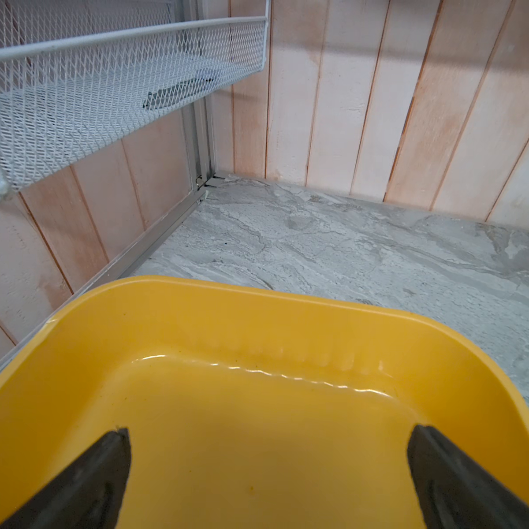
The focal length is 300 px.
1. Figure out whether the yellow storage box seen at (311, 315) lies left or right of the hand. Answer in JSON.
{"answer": "right"}
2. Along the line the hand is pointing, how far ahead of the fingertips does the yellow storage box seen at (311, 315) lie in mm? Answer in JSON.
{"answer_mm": 92}
